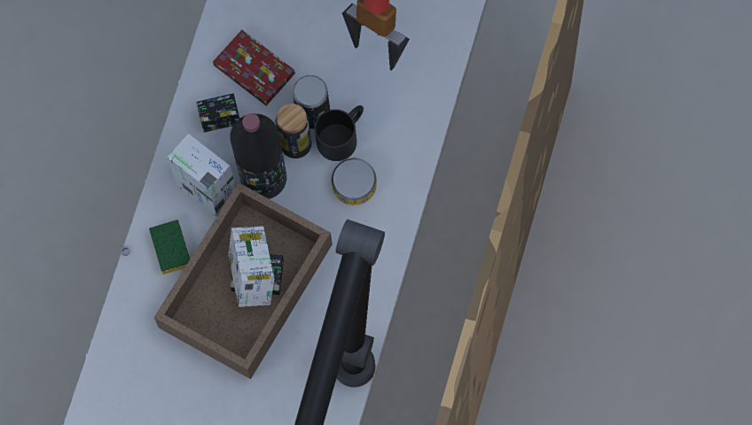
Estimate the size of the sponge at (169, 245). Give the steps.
Real size ≈ 9.1 cm
Endpoints: (163, 224), (177, 269)
Size in the image = √((177 − 163)² + (269 − 224)²) = 47 px
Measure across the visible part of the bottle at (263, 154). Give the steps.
Real size ≈ 8.4 cm
Endpoints: (236, 161), (281, 150)
Size in the image = √((281 − 236)² + (161 − 150)²) = 46 px
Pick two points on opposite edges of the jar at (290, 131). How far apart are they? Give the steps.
Real size ≈ 5.6 cm
Endpoints: (279, 133), (309, 128)
Size in the image = √((309 − 279)² + (133 − 128)²) = 30 px
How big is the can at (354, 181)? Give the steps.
Real size ≈ 8.9 cm
Endpoints: (354, 158), (354, 204)
Size in the image = 204 − 158 = 46 px
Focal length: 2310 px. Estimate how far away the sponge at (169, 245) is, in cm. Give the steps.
Depth = focal length × real size ÷ size in the image = 2310 × 9.1 ÷ 47 = 447.3 cm
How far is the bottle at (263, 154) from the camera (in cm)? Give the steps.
Depth = focal length × real size ÷ size in the image = 2310 × 8.4 ÷ 46 = 421.8 cm
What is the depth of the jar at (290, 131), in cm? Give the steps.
Depth = focal length × real size ÷ size in the image = 2310 × 5.6 ÷ 30 = 431.2 cm
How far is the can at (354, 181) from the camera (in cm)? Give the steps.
Depth = focal length × real size ÷ size in the image = 2310 × 8.9 ÷ 46 = 446.9 cm
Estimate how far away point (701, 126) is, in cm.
520.5
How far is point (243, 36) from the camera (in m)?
4.451
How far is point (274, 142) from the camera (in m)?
4.150
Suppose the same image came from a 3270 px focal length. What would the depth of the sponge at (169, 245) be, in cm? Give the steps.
Depth = focal length × real size ÷ size in the image = 3270 × 9.1 ÷ 47 = 633.1 cm
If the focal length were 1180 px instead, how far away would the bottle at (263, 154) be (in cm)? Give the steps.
Depth = focal length × real size ÷ size in the image = 1180 × 8.4 ÷ 46 = 215.5 cm
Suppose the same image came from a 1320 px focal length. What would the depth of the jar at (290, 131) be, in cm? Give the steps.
Depth = focal length × real size ÷ size in the image = 1320 × 5.6 ÷ 30 = 246.4 cm
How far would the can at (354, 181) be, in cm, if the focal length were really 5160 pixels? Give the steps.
Depth = focal length × real size ÷ size in the image = 5160 × 8.9 ÷ 46 = 998.3 cm
